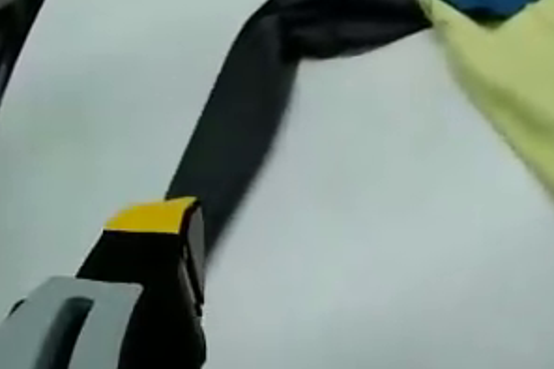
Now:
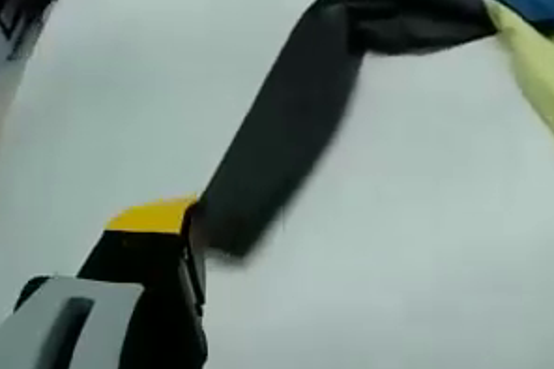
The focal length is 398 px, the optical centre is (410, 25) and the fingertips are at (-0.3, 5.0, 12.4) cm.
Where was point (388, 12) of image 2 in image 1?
[320, 18]
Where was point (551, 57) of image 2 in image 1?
[486, 45]
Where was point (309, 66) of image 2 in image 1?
[247, 79]
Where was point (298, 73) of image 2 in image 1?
[237, 87]
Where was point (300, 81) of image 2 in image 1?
[239, 95]
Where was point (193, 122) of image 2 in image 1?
[148, 142]
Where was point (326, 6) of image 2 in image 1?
[262, 17]
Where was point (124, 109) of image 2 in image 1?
[90, 134]
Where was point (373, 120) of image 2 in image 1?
[310, 128]
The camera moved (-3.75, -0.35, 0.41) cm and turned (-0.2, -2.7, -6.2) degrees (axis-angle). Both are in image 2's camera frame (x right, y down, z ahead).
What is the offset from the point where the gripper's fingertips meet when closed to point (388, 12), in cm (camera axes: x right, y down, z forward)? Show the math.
Same point in image 1: (320, 18)
Lens distortion: small
With the camera's turn undone = (320, 18) rotated by (0.2, 2.7, 6.2) degrees = (341, 8)
Parallax in x = 341 - 388 = -47 px
Pixels from centre = 341 - 410 = -69 px
Depth = (focal length * move right - pixels from centre * move ahead) / parallax = (398 * (-3.75) - (-69) * 0.41) / (-47) = (-1492.5 - (-28.29)) / (-47) = -1464.21 / (-47) = 31.2 cm
Right of the camera = (x - centre x) * depth / focal length = (388 - 410) * 31.2 / 398 = -1.7 cm
Down from the camera = (y - centre y) * depth / focal length = (12 - 25) * 31.2 / 398 = -1.0 cm
Offset = (right, down, depth) - fingertips = (-1.7, -1.0, 31.2) - (-0.3, 5.0, 12.4) = (-1.4, -6.0, 18.8) cm
Between the fingers? no
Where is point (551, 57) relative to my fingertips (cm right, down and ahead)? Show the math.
Same point in image 1: (486, 45)
Lens distortion: too large to triangulate
Depth: about 29.2 cm
Right of the camera: about 10.8 cm
Down from the camera: about 2.4 cm
Offset = (right, down, depth) - fingertips = (10.8, 2.4, 29.2) - (-0.3, 5.0, 12.4) = (11.1, -2.6, 16.8) cm
Between the fingers? no
